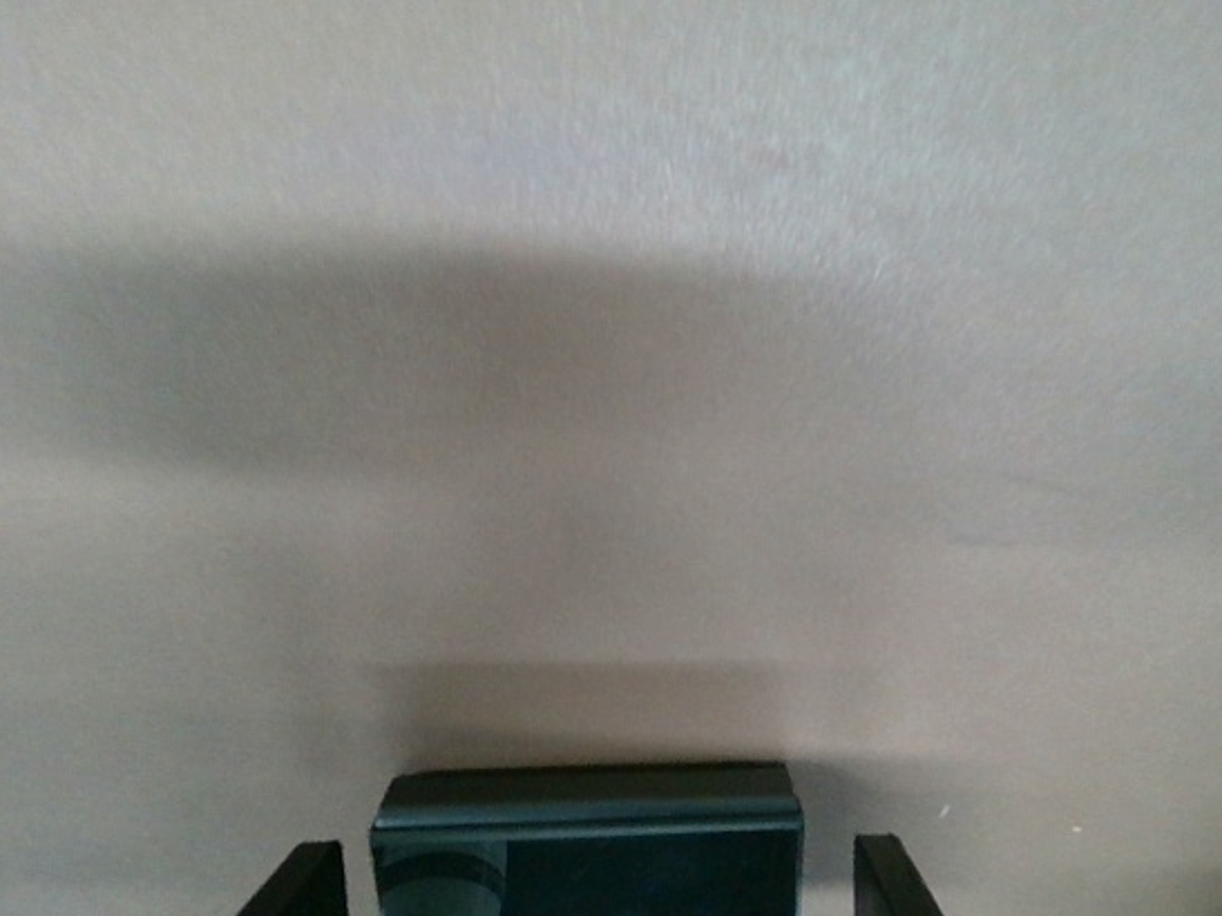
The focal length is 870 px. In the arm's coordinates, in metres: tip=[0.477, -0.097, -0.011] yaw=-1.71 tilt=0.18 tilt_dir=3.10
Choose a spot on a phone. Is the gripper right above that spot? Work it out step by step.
Phone: pixel (588, 914)
Where the gripper would land: (600, 854)
Gap right in the picture ~ -0.002 m
Gap up in the picture ~ 0.005 m, after correcting for the viewing angle (in raw pixels, the point is below the landing spot)
Picture right, in the arm's axes = (cos(yaw), sin(yaw)) = (cos(-1.71), sin(-1.71)) = (-0.139, -0.990)
Picture up, in the arm's axes = (-sin(yaw), cos(yaw)) = (0.990, -0.139)
Move = gap right * picture right + gap up * picture up = -0.002 * (-0.139, -0.990) + 0.005 * (0.990, -0.139) = (0.005, 0.001) m
New position = tip + move = (0.477, -0.097) + (0.005, 0.001) = (0.482, -0.096) m
Distance to move = sqrt(0.005**2 + 0.001**2) = 0.005 m
Lined up (within 0.02 m)? 0.005 < 0.02, so yes
